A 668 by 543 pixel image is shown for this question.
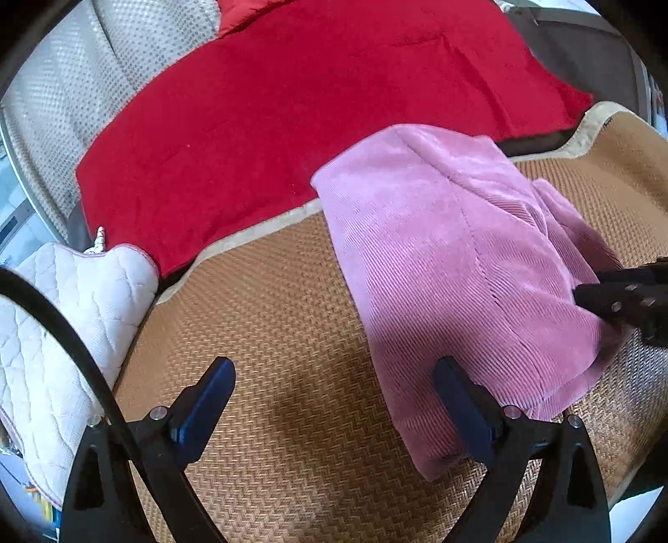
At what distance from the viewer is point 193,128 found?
371mm

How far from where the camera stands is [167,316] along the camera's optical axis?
1.113ft

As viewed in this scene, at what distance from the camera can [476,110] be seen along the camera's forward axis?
1.004 ft

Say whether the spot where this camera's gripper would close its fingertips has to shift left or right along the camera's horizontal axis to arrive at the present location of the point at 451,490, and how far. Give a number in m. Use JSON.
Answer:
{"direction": "right", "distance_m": 0.062}

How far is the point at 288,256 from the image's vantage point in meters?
0.319

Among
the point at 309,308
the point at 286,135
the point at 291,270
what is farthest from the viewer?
the point at 286,135

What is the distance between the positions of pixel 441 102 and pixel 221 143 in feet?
1.275

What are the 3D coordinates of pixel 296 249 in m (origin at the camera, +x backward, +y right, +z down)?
(-0.322, -0.051, -0.047)

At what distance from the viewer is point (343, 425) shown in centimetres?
14.9

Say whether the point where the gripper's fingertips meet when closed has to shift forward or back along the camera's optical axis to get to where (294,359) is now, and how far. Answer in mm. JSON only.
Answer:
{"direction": "forward", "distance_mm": 71}

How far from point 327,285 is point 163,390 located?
22.5cm

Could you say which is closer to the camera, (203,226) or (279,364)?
(279,364)

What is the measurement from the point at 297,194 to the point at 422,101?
0.264 metres

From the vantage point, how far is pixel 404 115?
0.332 meters

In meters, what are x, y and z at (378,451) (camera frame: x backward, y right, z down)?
(-0.129, 0.025, 0.099)

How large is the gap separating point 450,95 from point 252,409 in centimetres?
50.8

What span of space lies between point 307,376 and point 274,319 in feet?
0.268

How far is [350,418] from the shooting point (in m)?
0.151

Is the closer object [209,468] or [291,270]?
[209,468]

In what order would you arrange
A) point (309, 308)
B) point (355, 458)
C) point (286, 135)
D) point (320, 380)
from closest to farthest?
1. point (355, 458)
2. point (320, 380)
3. point (309, 308)
4. point (286, 135)

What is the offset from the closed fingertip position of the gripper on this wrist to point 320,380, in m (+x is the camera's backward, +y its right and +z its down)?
(-0.049, -0.011, 0.035)

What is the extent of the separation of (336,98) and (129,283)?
0.504 meters

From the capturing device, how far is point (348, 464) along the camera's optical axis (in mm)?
128

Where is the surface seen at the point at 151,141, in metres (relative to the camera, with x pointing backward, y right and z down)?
(-0.379, -0.403, -0.314)

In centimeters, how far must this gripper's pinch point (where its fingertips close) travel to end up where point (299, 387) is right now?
7.0

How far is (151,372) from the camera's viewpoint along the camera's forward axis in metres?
0.257

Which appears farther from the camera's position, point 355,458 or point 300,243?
point 300,243
